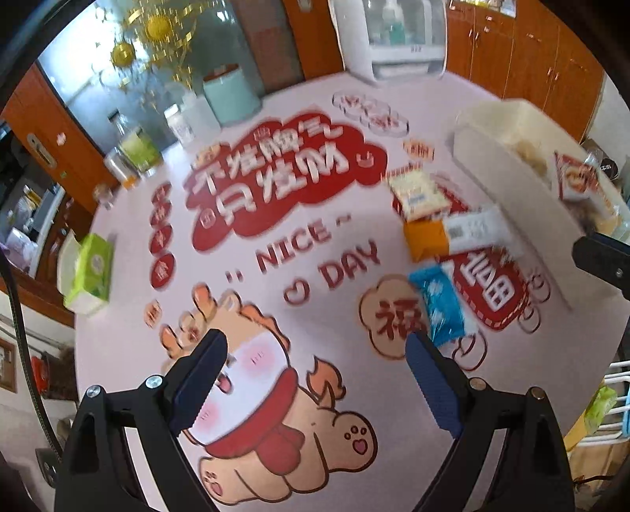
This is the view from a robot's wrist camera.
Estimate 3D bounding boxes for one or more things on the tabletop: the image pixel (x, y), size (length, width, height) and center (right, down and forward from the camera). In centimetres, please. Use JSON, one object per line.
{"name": "blue snack packet", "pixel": [447, 318], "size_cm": [7.4, 3.9, 2.2], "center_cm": [11.7, 4.4, 20.1]}

